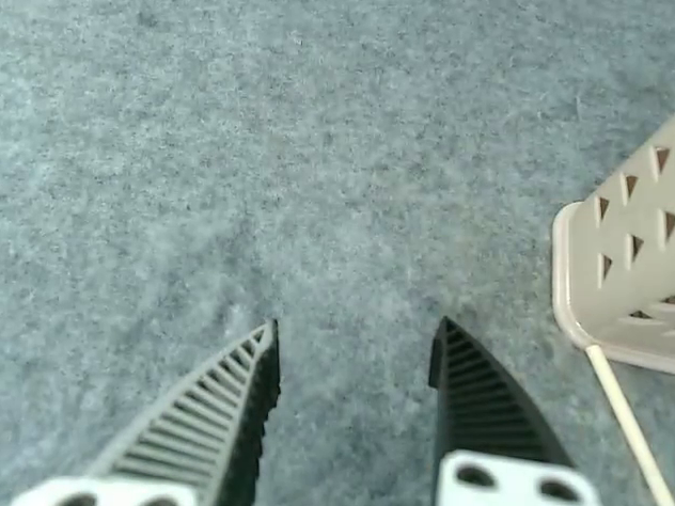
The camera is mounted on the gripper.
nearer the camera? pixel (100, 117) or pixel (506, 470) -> pixel (506, 470)
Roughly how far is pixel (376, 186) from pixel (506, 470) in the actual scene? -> roughly 0.154 meters
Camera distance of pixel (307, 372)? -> roughly 0.175 meters
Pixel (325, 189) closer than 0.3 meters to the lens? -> yep
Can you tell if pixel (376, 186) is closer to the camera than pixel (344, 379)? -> nope
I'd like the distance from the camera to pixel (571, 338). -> roughly 0.190 meters
